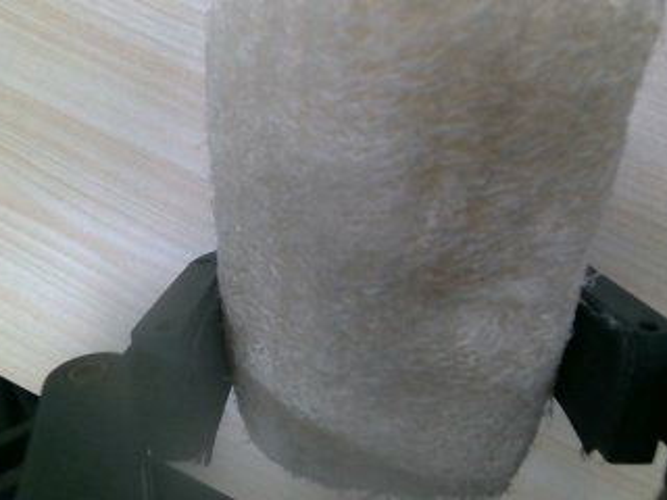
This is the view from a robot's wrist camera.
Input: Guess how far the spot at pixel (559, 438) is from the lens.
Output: 5.5 inches
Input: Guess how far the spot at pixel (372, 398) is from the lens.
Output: 2.6 inches
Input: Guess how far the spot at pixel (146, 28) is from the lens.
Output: 5.1 inches
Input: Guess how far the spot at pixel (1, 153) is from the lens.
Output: 5.9 inches
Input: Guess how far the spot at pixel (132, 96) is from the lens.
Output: 5.4 inches
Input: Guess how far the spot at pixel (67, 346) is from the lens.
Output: 6.6 inches
